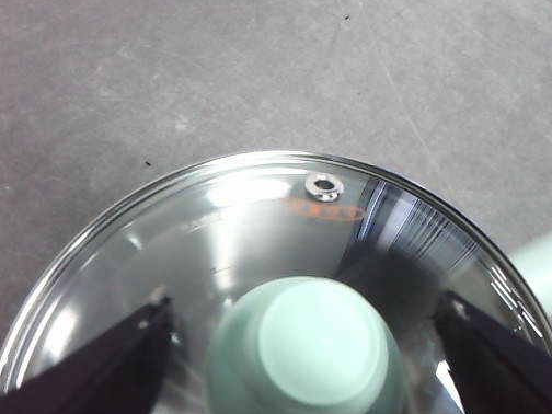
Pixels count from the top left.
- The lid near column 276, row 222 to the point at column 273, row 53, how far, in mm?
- Estimated: 278 mm.
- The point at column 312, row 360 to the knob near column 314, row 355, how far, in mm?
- Estimated: 1 mm.
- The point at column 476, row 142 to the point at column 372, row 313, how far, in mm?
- Estimated: 305 mm.
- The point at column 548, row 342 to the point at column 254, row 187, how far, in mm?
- Estimated: 102 mm.
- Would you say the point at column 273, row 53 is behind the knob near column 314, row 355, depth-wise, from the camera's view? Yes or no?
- Yes.
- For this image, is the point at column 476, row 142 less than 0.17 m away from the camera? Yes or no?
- No.
